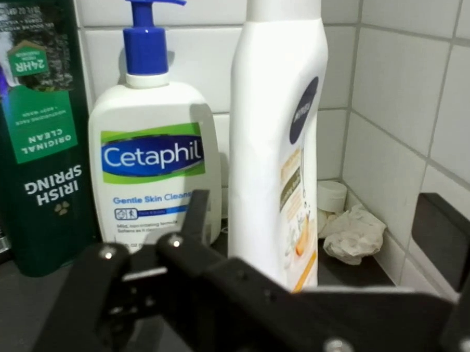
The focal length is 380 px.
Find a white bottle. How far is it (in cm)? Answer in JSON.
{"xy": [152, 132], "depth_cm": 27.7}
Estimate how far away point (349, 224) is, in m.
0.32
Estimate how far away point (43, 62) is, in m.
0.25
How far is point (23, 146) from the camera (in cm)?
26.0
